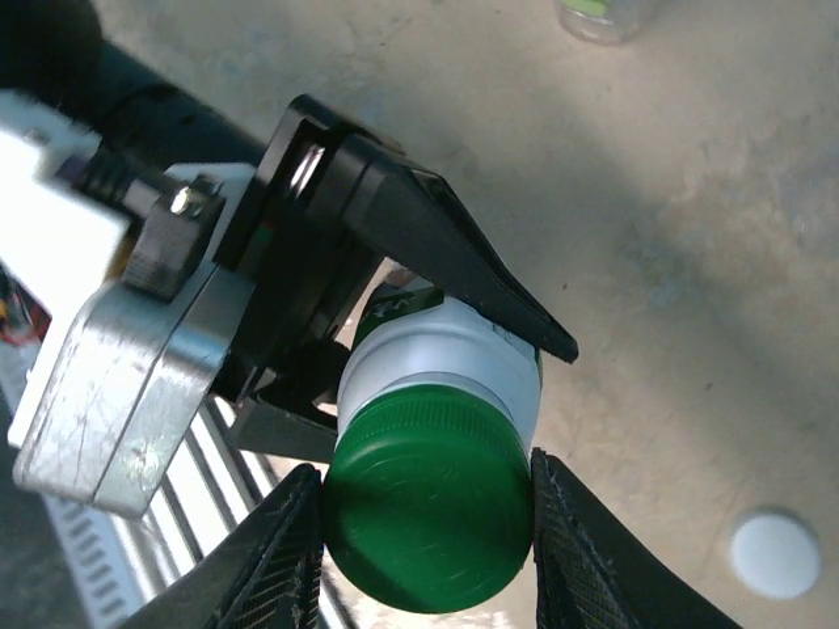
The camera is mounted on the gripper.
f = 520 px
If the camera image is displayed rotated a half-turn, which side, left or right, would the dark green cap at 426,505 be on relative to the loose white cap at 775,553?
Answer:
right
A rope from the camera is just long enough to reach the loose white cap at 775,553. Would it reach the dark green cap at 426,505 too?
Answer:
yes
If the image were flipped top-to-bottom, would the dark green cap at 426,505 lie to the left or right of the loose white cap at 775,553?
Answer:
left
